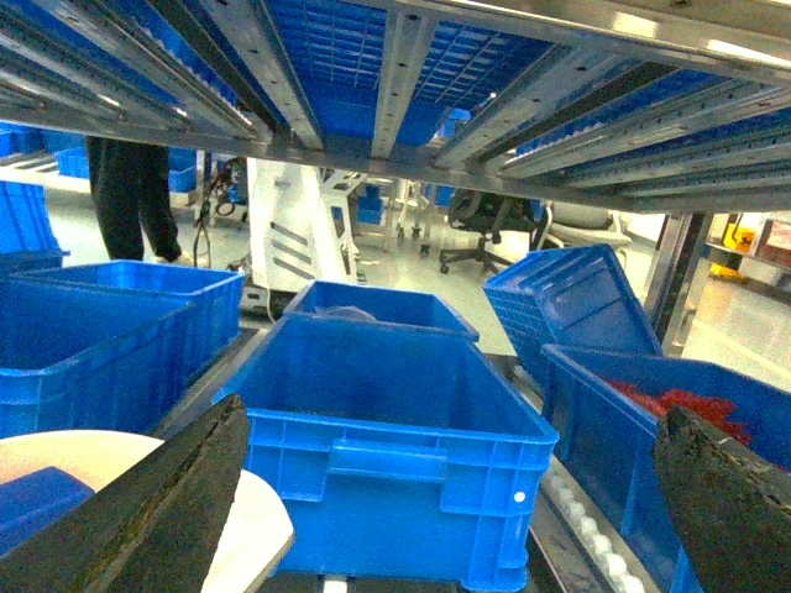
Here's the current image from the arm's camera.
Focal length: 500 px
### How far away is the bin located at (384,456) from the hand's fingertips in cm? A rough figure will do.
35

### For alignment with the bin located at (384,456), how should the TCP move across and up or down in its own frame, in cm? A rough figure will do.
left: 3; down: 26

